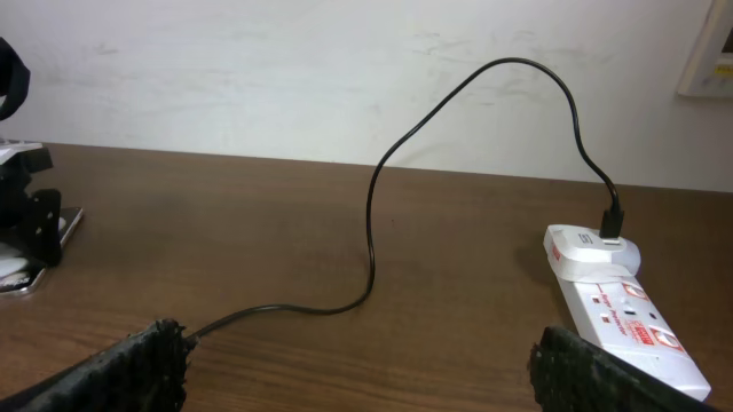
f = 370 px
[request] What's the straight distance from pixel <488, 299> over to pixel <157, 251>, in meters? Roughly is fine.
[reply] 0.36 m
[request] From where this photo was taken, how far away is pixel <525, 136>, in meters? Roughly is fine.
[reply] 0.58 m
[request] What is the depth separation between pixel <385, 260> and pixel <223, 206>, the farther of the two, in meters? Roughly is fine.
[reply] 0.10 m
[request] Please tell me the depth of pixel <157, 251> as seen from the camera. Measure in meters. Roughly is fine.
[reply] 0.42 m
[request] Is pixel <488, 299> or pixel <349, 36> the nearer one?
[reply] Pixel <488, 299>
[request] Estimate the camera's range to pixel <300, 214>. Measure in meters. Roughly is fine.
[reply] 0.49 m
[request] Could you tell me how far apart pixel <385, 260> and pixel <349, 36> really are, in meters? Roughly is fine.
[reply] 0.34 m
